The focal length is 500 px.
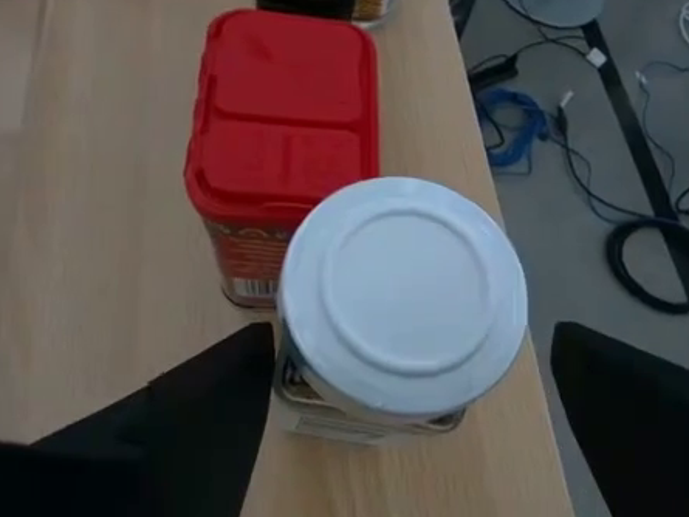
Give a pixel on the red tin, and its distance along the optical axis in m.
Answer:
(281, 126), 0.130 m

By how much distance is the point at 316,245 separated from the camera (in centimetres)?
9.1

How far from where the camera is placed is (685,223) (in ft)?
4.42

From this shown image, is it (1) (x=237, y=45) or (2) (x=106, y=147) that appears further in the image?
(2) (x=106, y=147)

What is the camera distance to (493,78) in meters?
1.42

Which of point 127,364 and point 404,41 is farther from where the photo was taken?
point 404,41

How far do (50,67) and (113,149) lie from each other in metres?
0.05

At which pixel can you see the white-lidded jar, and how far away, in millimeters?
(400, 294), 89 millimeters

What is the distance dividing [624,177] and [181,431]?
1563 mm

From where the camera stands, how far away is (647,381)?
0.246 ft

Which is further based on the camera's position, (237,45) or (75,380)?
(75,380)

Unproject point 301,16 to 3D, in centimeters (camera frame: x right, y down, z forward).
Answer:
(-1.2, -7.0, 14.6)

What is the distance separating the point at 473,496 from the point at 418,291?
0.12 metres

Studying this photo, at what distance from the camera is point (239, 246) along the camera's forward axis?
0.14 meters

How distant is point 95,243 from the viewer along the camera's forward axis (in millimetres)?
197

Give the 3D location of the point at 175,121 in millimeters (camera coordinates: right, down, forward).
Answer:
(-73, -60, 222)

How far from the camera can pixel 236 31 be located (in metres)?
0.14

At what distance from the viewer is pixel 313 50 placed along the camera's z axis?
0.14m

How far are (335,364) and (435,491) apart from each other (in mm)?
117
